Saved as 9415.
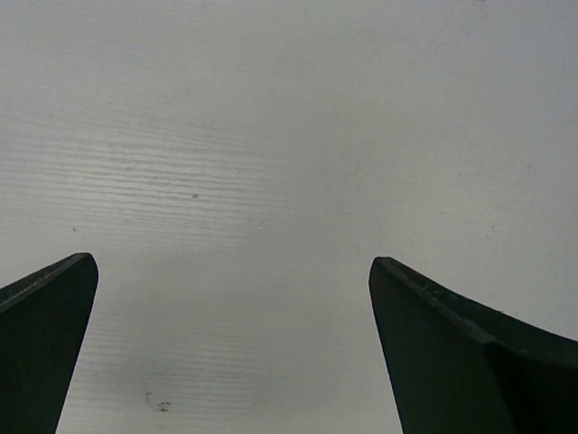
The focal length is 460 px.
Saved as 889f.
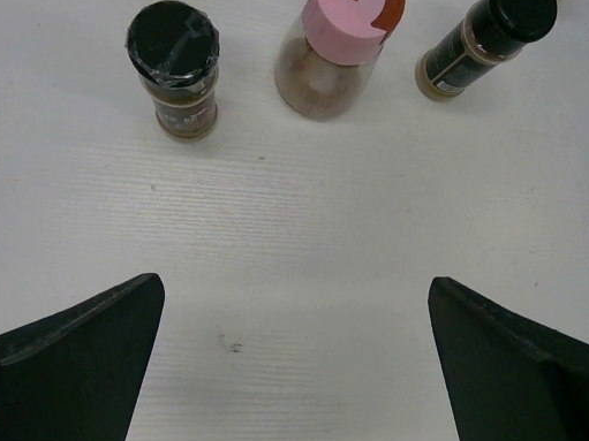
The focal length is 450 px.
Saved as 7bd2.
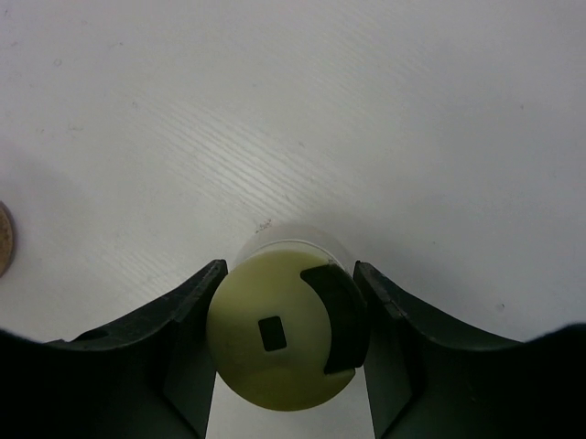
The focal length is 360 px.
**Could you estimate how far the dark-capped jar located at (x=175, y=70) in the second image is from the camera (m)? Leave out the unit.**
0.204

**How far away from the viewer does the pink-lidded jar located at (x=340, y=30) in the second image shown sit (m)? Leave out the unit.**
0.217

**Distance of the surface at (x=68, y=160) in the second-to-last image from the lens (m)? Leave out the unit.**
0.293

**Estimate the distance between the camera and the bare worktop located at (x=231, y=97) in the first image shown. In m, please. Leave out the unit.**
0.294

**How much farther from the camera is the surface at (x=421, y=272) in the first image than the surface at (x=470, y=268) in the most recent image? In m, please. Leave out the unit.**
0.116

